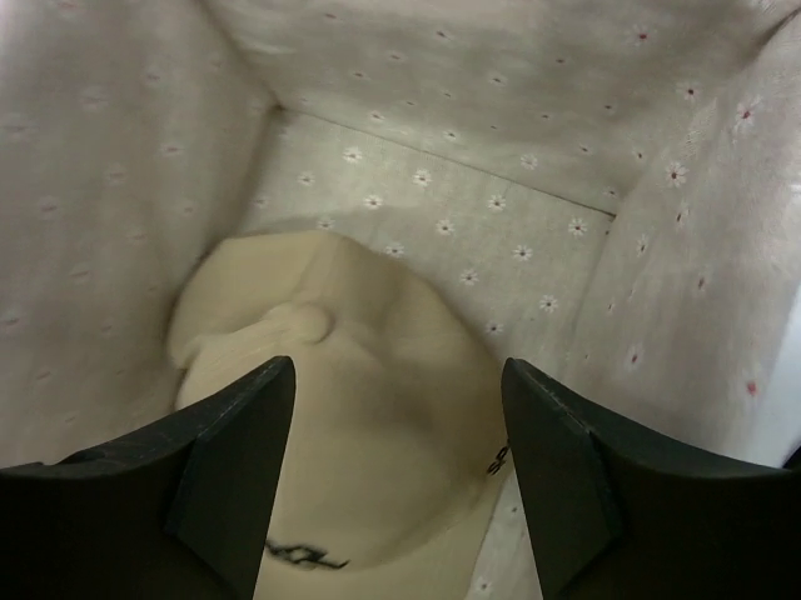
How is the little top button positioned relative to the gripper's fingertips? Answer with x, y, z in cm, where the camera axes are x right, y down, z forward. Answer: -3.5, -0.9, 5.0
